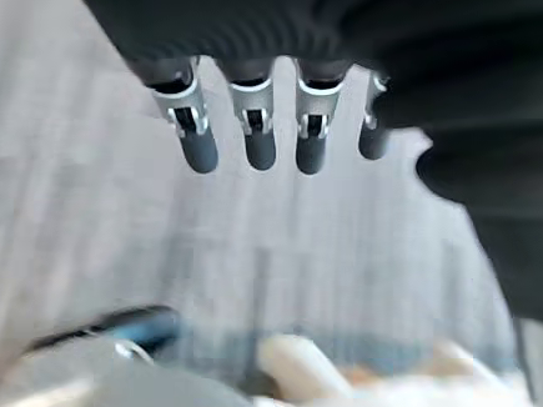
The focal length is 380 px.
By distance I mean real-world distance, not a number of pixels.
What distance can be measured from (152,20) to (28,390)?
0.292 meters

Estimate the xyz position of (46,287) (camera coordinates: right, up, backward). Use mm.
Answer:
(-303, -113, -526)

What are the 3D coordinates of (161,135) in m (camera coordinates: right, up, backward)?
(-0.171, 0.107, -0.592)

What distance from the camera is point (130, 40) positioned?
0.285ft

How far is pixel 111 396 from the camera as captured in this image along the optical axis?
248 millimetres

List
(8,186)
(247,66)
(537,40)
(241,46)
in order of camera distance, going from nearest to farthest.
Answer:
(537,40), (241,46), (247,66), (8,186)

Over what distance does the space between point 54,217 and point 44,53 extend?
0.842 ft

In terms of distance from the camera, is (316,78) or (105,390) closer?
(316,78)

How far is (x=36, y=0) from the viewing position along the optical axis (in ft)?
1.960

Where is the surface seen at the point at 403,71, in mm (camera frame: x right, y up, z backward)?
(23, 23, -65)

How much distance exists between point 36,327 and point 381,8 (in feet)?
1.946

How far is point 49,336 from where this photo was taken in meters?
0.515

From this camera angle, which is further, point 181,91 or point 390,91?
point 181,91

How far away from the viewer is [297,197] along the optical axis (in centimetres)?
62.4

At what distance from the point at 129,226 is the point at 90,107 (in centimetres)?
19.1

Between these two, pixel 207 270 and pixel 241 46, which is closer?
pixel 241 46

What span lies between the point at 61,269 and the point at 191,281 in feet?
0.574

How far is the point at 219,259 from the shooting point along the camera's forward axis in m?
0.581

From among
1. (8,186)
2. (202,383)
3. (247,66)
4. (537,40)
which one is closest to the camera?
(537,40)

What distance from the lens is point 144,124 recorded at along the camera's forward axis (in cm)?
58.9

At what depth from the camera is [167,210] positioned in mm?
576

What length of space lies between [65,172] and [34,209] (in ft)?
0.209

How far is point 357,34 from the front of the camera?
65 mm
